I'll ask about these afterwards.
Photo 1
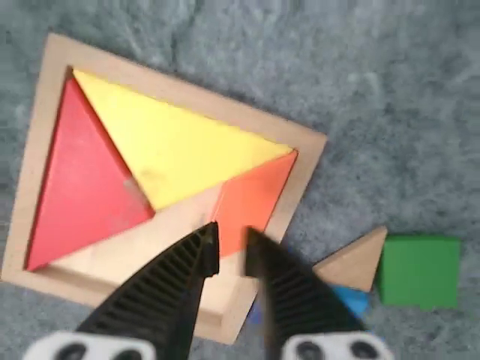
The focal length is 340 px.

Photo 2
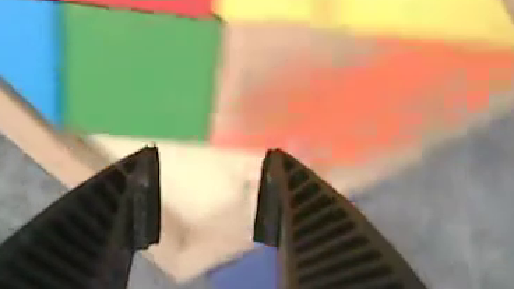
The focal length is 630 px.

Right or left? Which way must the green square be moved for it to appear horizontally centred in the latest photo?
right
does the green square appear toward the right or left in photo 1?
right
